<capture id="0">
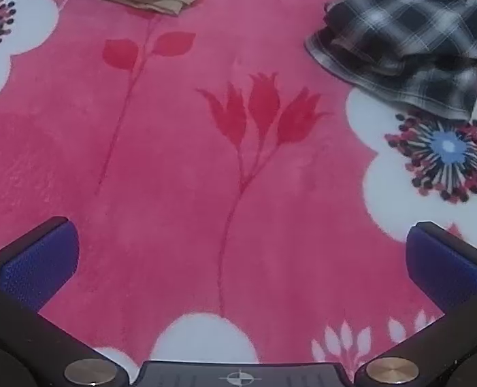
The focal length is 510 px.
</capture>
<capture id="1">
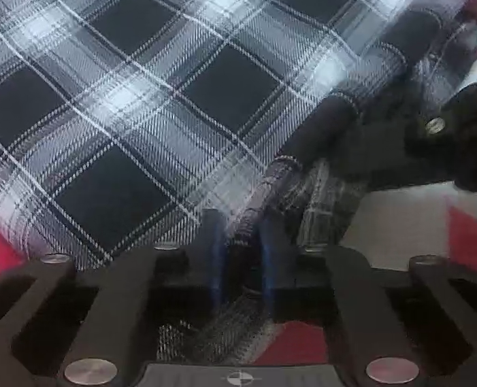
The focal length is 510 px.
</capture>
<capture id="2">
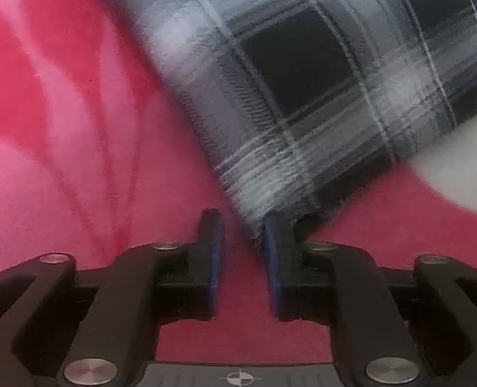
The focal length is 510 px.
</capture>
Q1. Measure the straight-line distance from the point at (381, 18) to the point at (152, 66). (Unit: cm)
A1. 8.5 cm

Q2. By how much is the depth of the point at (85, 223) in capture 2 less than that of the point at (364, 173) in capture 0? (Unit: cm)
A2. 32.1 cm

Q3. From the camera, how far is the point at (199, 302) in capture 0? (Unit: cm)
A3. 40.1 cm

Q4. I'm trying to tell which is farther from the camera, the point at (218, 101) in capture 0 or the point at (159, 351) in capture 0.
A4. the point at (218, 101) in capture 0

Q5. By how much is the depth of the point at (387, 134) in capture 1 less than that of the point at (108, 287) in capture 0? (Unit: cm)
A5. 22.6 cm

